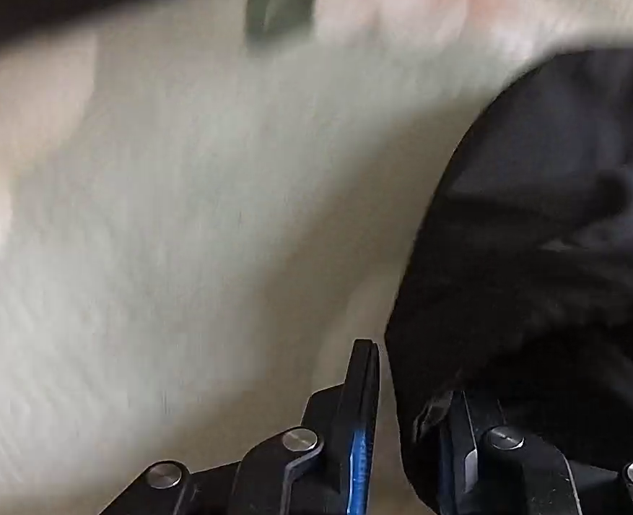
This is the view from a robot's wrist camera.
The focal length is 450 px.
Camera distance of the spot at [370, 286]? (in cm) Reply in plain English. The spot at [370, 286] appears at a camera distance of 15.1 cm.
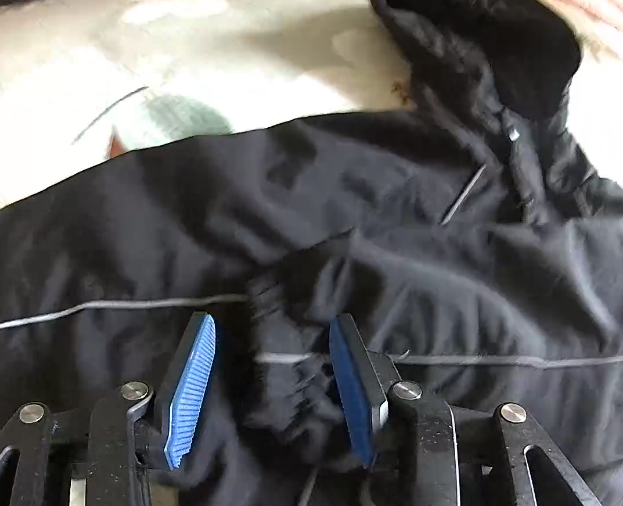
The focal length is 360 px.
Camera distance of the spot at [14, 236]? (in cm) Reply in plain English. The spot at [14, 236] appears at a camera distance of 18.4 cm.
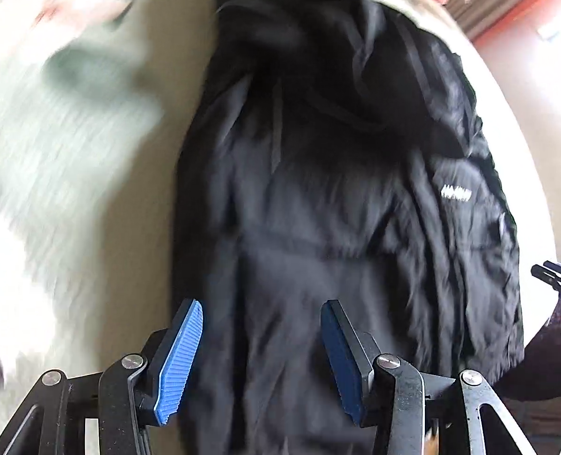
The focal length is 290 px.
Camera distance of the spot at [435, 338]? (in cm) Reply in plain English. The spot at [435, 338] appears at a camera distance of 24.0 cm.
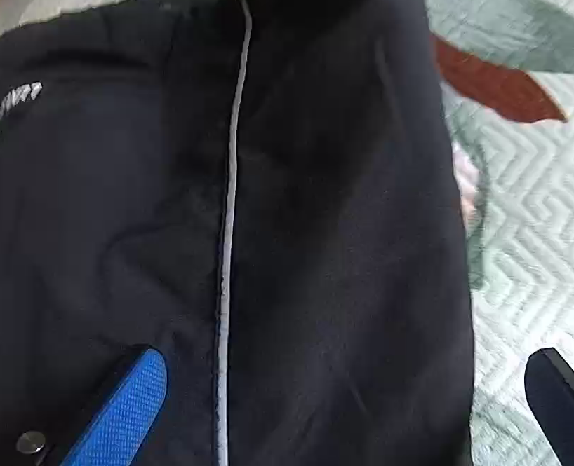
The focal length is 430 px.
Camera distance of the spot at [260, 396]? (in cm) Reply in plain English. The spot at [260, 396] appears at a camera distance of 13.4 cm.
